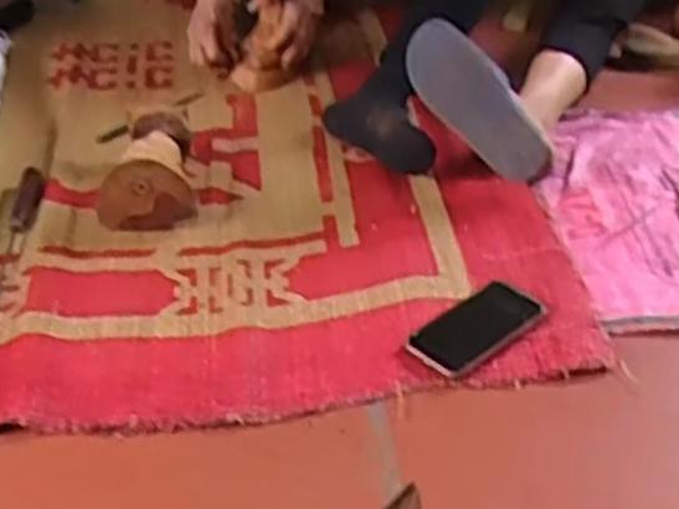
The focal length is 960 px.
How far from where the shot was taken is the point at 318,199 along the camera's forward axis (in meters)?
1.190

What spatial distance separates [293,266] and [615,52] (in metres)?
0.746

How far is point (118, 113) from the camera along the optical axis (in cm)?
125.5

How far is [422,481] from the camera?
0.820 m

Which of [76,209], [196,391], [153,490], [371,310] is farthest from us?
[76,209]

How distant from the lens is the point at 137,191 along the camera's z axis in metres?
1.105

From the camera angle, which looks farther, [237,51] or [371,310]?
[237,51]

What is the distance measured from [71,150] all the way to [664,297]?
0.764 metres

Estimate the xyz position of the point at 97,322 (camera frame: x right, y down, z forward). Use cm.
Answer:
(-25.3, 7.1, 101.4)

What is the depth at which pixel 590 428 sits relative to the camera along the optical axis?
0.901 m

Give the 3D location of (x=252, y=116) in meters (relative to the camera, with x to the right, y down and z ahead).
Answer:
(-0.119, -0.190, 1.326)

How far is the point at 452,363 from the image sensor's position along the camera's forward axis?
983 mm

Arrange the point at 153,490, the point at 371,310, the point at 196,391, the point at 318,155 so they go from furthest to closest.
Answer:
the point at 318,155, the point at 371,310, the point at 196,391, the point at 153,490

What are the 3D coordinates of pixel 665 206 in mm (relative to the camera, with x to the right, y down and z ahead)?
(401, -59, 1171)

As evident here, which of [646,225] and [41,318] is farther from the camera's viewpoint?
[646,225]

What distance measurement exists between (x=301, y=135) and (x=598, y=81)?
1.487ft

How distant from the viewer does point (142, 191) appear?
43.49 inches

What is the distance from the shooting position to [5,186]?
116.8 cm

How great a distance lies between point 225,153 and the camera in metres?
1.260

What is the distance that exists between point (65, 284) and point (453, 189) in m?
0.484

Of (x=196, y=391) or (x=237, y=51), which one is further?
(x=237, y=51)

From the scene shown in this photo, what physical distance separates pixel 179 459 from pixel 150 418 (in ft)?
0.207

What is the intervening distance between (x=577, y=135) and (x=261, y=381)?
23.43 inches
